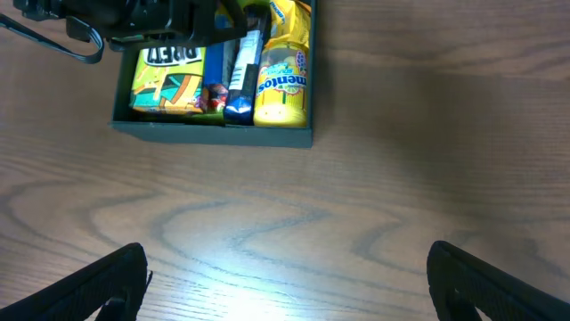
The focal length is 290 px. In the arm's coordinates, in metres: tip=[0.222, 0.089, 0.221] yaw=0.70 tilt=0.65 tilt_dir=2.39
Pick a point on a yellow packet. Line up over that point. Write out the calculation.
Yellow packet: pixel (289, 14)
Going straight down, the gripper lands at: (302, 234)
Gap right in the image ≈ -0.010 m
Gap up in the image ≈ 0.236 m
Image right, in the arm's axes = (cos(yaw), sin(yaw)) = (cos(0.70), sin(0.70)) = (0.765, 0.644)
Image up, in the arm's axes = (-sin(yaw), cos(yaw)) = (-0.644, 0.765)
Move = gap right · image right + gap up · image up = -0.010 · (0.765, 0.644) + 0.236 · (-0.644, 0.765) = (-0.160, 0.174) m
Target = tip + move = (0.222, 0.089) + (-0.160, 0.174) = (0.062, 0.263) m
Length of the move = √((-0.160)² + 0.174²) = 0.236 m
Already lined up (within 0.02 m)? 0.236 ≥ 0.02, so no
